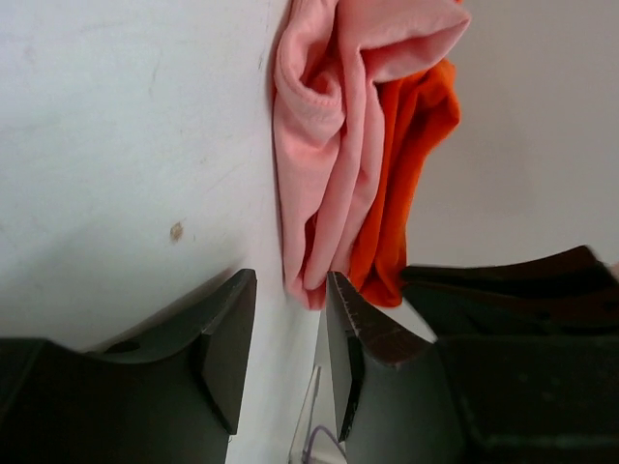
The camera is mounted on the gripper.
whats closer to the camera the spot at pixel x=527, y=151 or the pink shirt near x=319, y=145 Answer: pink shirt near x=319, y=145
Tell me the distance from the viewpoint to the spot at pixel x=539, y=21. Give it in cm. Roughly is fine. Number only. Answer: 38
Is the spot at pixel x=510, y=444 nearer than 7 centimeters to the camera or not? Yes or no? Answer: Yes.
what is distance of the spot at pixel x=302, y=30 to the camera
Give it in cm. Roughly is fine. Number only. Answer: 14
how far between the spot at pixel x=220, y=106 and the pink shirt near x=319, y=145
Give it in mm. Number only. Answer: 71
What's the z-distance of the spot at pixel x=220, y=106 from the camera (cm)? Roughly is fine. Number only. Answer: 11
